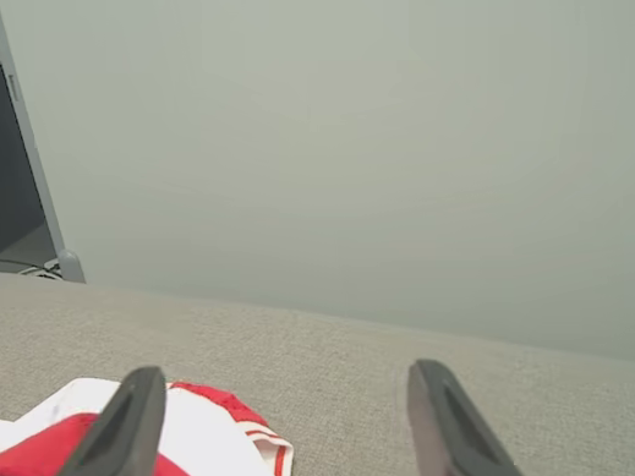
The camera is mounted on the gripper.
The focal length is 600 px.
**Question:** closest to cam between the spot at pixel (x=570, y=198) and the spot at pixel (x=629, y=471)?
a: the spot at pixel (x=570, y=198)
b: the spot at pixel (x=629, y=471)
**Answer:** b

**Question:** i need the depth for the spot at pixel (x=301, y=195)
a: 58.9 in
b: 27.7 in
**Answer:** b

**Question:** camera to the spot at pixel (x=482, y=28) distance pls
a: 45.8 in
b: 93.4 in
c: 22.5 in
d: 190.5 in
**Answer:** c

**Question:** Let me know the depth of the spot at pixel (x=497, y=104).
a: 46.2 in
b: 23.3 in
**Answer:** b

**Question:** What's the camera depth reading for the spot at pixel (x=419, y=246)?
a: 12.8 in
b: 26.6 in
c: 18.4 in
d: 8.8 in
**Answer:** b

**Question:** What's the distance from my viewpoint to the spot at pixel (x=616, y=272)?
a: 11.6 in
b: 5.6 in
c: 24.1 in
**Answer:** c

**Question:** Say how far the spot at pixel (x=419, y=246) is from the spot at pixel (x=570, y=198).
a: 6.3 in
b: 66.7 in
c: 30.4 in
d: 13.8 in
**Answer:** a

